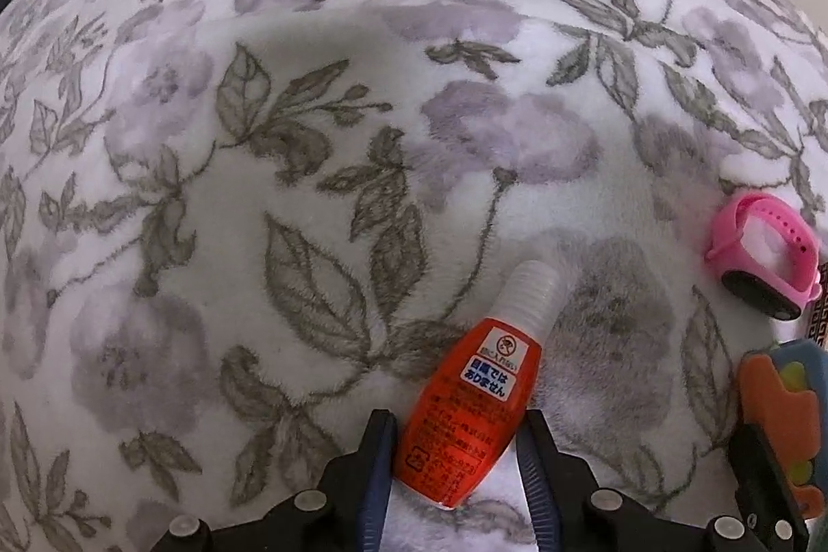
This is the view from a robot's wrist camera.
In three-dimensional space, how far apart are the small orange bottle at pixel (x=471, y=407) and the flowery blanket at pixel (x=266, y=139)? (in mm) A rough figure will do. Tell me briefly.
Approximately 120 mm.

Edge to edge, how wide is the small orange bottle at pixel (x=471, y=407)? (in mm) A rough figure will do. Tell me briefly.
Around 25 mm across.

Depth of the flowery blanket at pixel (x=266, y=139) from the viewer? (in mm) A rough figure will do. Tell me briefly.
Looks like 136 mm.

